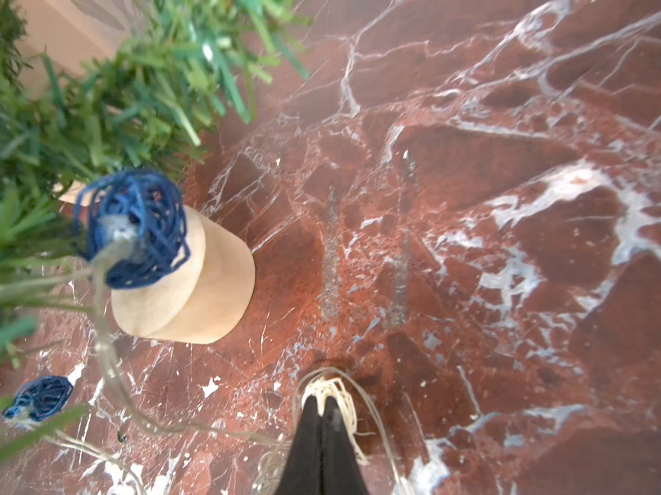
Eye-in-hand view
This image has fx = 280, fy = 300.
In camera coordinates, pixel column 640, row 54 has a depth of 16 cm.
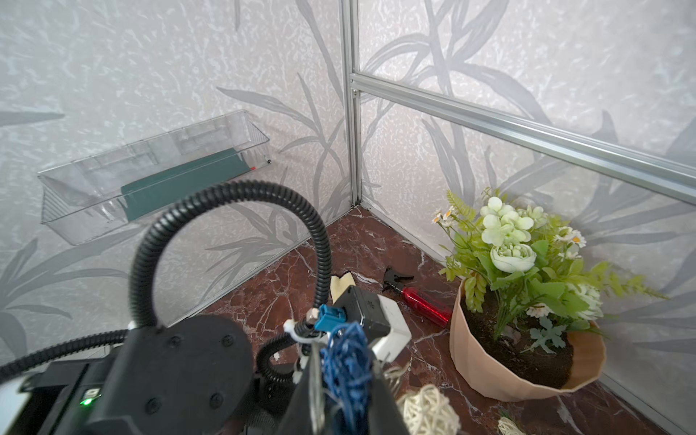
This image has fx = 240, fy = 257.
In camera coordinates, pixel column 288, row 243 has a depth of 84 cm.
